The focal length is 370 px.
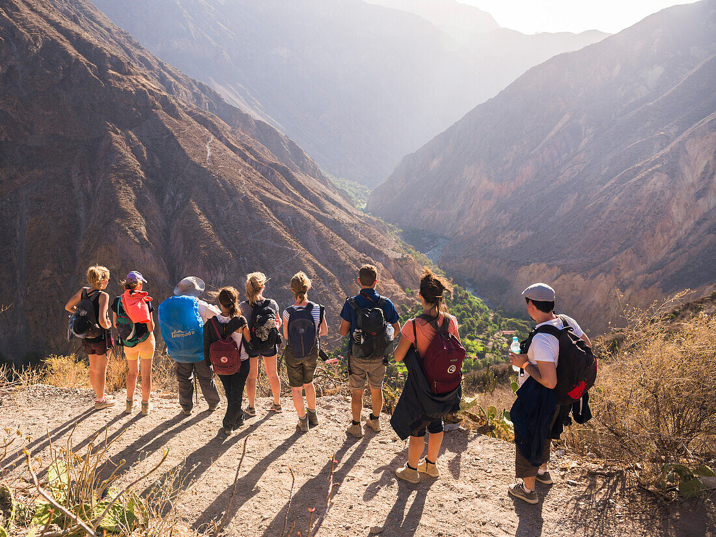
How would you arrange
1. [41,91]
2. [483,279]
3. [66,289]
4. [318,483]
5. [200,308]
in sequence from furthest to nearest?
1. [483,279]
2. [41,91]
3. [66,289]
4. [200,308]
5. [318,483]

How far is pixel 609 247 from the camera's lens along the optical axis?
2816cm

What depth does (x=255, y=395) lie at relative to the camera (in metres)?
5.41

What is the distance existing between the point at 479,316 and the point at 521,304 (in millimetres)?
4996

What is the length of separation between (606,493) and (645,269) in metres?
28.3

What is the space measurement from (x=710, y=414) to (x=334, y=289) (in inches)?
660

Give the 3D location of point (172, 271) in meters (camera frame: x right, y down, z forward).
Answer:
(-9.51, 0.13, 18.73)

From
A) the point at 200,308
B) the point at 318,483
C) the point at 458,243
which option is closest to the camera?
the point at 318,483

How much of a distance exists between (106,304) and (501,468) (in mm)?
4935

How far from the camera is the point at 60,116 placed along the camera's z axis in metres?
21.2

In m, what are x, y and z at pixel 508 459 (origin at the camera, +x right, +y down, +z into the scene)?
(1.67, 2.12, 4.08)

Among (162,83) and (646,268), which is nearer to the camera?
(646,268)

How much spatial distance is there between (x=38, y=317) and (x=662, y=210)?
3868 cm

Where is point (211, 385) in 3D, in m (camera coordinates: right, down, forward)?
(-1.94, 1.55, 4.85)

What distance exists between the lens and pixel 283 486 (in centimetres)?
363

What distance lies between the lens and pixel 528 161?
46.1 metres

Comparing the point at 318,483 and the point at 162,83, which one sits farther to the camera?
the point at 162,83

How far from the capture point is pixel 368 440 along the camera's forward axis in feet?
14.5

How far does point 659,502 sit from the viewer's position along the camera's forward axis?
314 centimetres

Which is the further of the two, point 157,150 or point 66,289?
point 157,150

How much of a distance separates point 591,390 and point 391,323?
9.68 ft

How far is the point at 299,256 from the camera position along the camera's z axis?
20203mm

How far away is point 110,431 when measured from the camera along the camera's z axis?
452 cm
